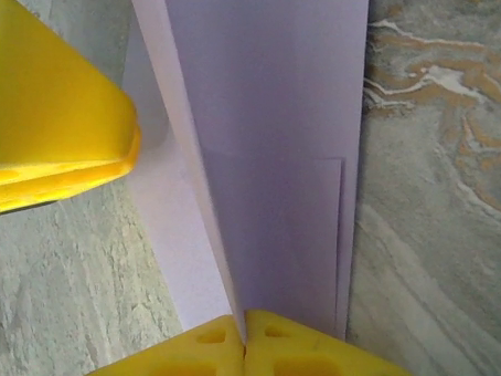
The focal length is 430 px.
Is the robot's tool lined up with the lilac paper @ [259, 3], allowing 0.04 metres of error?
No

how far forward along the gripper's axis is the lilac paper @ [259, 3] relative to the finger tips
~4.2 centimetres

